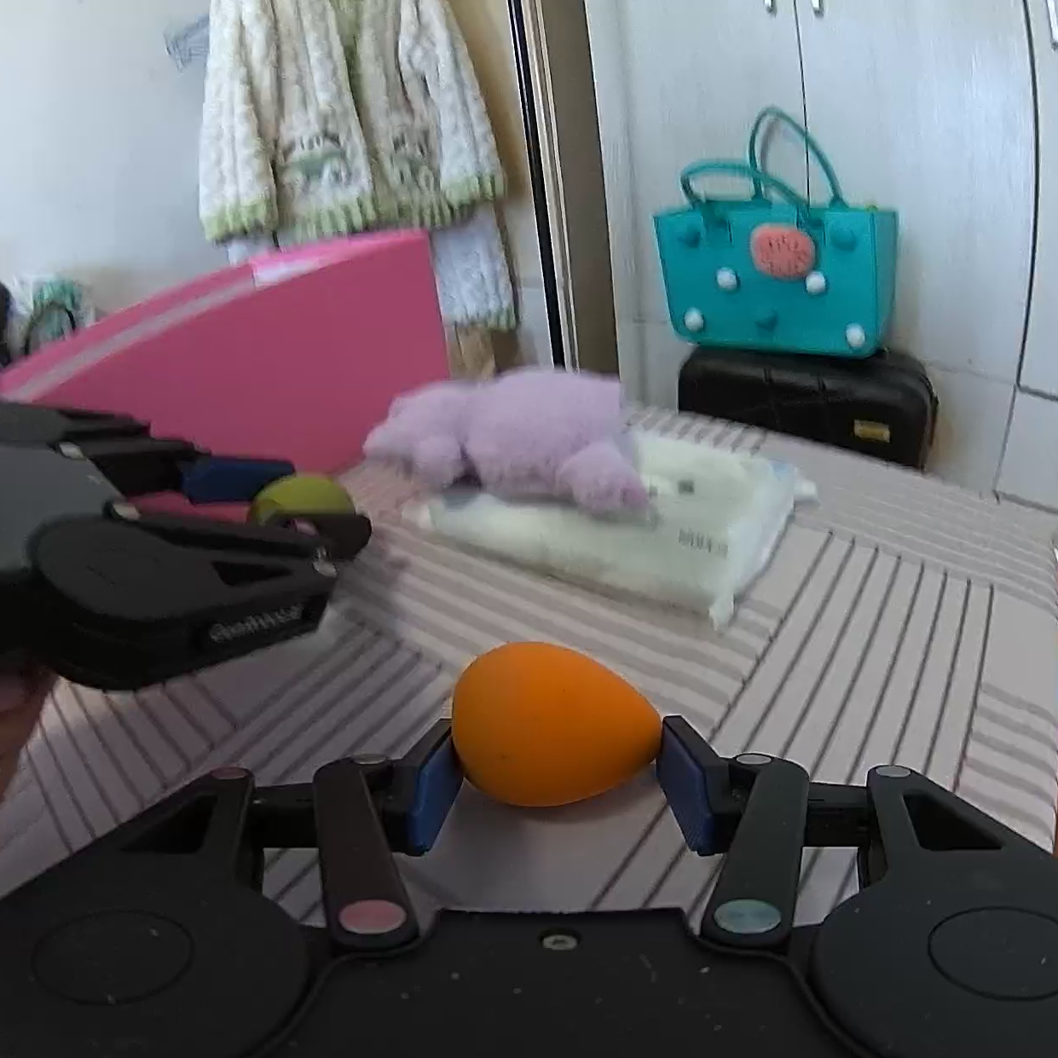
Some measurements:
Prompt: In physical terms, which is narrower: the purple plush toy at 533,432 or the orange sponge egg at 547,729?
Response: The orange sponge egg

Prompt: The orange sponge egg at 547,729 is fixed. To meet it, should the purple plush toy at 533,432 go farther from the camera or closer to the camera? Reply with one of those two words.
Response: Closer

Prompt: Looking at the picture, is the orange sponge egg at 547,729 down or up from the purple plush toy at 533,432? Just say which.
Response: Down

